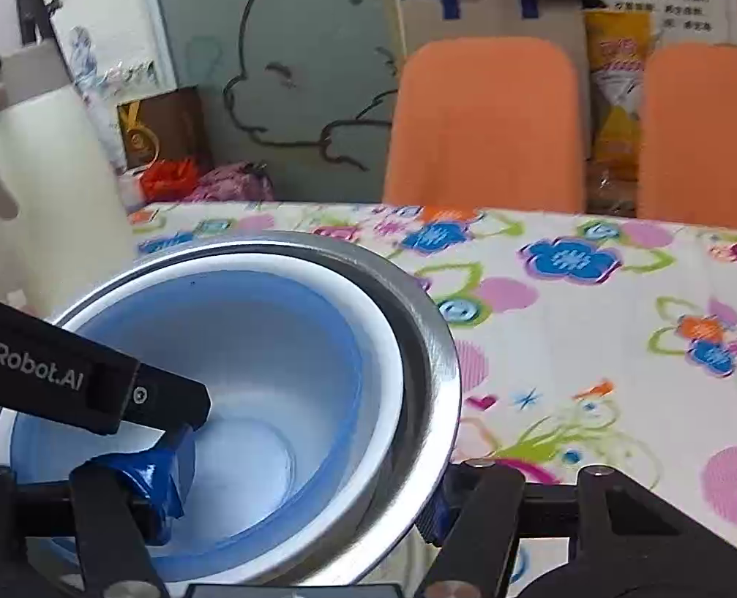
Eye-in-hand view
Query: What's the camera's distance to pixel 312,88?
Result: It's roughly 157.4 centimeters from the lens.
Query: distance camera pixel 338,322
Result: Its depth is about 13.5 centimeters.
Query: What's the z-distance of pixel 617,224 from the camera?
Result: 49.6 centimeters.
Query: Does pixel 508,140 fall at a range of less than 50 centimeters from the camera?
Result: No.
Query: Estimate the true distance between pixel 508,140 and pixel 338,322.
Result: Looks like 85.1 centimeters.
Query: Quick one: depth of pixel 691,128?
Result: Somewhere near 78.5 centimeters.
